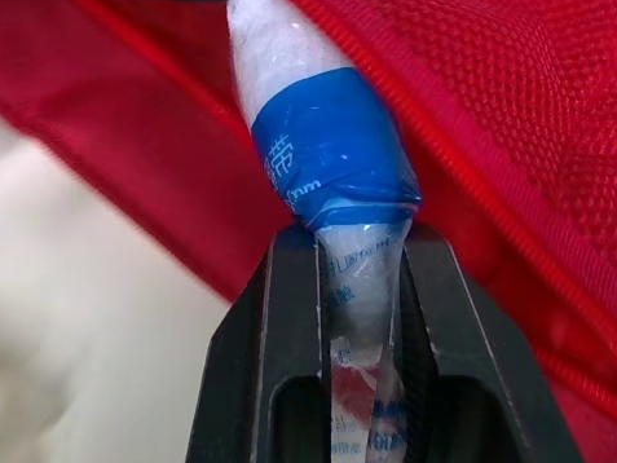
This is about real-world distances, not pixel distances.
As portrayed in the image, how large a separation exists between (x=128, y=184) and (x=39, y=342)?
1.70 inches

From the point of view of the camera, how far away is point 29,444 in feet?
0.356

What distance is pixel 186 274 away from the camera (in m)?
0.123

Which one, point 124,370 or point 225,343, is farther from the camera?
point 124,370

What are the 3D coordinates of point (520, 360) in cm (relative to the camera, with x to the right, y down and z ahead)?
(2.6, 1.6, 6.3)

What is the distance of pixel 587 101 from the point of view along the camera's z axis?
126 mm

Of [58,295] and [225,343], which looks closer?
[225,343]

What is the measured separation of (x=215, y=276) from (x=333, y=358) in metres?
0.053

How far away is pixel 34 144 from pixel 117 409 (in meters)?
0.073

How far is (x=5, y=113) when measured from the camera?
0.436ft

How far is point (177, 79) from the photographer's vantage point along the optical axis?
137mm

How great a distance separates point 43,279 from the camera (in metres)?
0.122

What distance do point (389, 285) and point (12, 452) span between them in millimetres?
90

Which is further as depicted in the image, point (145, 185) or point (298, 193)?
point (145, 185)

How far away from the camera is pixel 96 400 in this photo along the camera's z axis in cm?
11.4

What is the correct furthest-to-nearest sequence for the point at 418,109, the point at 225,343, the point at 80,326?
1. the point at 80,326
2. the point at 418,109
3. the point at 225,343

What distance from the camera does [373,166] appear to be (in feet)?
0.254

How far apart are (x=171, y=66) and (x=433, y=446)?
11.6 centimetres

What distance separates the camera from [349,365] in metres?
0.077

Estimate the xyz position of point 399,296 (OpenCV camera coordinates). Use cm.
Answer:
(1.3, 1.0, 7.6)

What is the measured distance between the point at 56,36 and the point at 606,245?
14.8cm

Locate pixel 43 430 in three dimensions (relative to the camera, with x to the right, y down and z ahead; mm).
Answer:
(-58, 43, 110)

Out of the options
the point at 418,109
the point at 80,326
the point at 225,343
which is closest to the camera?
the point at 225,343
